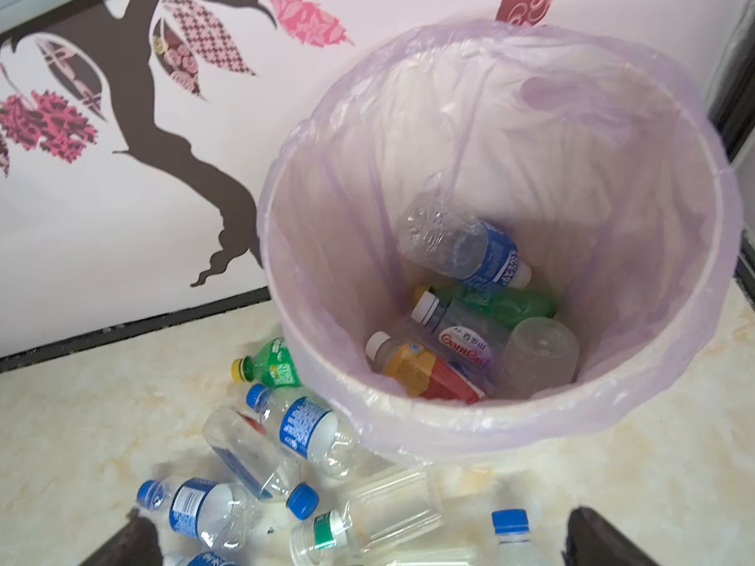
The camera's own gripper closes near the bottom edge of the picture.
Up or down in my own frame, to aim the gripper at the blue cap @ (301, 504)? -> The gripper should go down.
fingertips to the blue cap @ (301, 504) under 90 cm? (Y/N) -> Y
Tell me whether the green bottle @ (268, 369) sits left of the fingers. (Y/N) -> Y
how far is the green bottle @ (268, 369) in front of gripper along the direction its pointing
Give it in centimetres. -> 36.0 cm in the pointing direction.
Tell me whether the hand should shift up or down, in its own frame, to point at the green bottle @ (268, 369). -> The gripper should go down.
